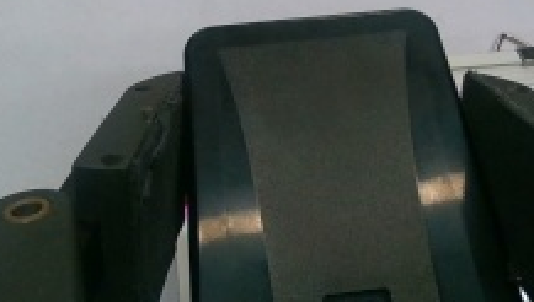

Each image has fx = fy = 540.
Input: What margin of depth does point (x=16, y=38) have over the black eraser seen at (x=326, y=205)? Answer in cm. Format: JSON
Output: {"estimate_cm": 13.8}
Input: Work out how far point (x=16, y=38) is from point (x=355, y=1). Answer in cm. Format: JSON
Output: {"estimate_cm": 14.9}
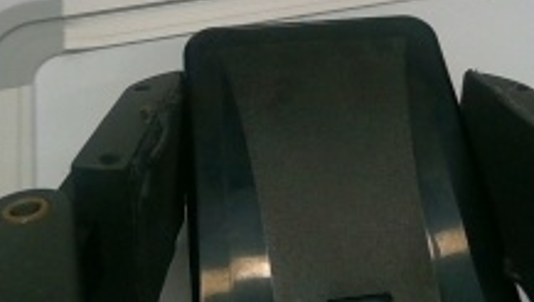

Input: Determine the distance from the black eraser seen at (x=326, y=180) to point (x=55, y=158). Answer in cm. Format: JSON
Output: {"estimate_cm": 7.0}
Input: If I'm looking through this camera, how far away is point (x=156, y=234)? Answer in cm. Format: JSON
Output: {"estimate_cm": 7.8}
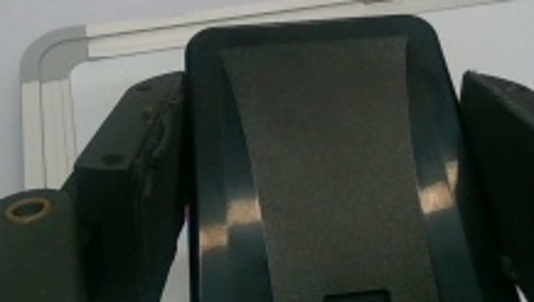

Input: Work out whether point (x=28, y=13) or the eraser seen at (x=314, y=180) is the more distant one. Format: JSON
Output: {"estimate": "point (x=28, y=13)"}
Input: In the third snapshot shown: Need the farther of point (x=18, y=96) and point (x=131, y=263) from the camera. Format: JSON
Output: {"estimate": "point (x=18, y=96)"}
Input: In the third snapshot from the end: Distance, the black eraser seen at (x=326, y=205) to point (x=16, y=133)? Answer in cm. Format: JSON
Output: {"estimate_cm": 15.4}
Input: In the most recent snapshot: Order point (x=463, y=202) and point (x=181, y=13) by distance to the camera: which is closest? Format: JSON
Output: {"estimate": "point (x=463, y=202)"}
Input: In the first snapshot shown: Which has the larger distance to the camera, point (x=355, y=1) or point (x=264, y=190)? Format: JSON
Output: {"estimate": "point (x=355, y=1)"}
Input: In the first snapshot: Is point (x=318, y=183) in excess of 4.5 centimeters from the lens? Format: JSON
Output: {"estimate": true}
